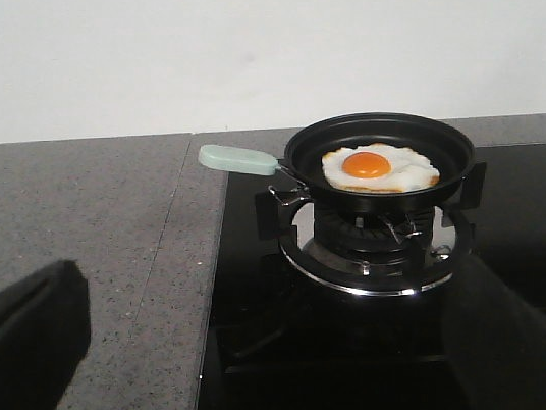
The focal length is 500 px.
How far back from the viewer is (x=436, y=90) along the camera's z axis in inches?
27.10

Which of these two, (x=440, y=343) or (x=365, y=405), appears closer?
(x=365, y=405)

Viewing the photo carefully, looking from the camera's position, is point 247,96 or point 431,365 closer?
point 431,365

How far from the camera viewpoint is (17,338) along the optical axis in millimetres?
76

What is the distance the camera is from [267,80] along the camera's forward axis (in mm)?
674

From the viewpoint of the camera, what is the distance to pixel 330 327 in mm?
385

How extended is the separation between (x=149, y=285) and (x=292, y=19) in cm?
38.1

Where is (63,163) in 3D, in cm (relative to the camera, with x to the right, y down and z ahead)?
(-27.2, -5.4, 65.7)

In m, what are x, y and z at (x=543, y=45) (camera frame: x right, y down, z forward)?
(0.359, -0.212, 0.657)

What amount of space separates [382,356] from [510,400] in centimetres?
29.2

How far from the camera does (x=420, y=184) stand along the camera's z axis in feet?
1.352

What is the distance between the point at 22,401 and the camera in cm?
7.7

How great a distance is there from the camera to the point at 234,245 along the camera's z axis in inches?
19.05

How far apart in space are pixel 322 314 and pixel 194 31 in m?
0.413

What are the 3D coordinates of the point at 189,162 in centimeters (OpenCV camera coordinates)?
(-10.6, -5.4, 64.0)

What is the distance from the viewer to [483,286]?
9.0 cm

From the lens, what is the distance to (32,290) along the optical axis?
8.2 centimetres

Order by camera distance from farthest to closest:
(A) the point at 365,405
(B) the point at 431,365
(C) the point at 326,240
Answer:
(C) the point at 326,240 → (B) the point at 431,365 → (A) the point at 365,405

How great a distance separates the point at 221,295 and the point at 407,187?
18.0 cm

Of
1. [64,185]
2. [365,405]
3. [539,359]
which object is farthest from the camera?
[64,185]

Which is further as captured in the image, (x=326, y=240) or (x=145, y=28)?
(x=145, y=28)

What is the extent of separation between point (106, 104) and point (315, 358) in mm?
484

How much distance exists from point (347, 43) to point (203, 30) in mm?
188
